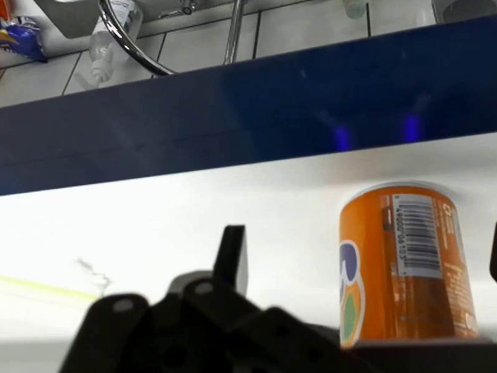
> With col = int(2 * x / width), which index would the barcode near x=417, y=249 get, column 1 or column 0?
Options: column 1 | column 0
column 1
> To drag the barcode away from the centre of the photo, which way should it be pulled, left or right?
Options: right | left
right
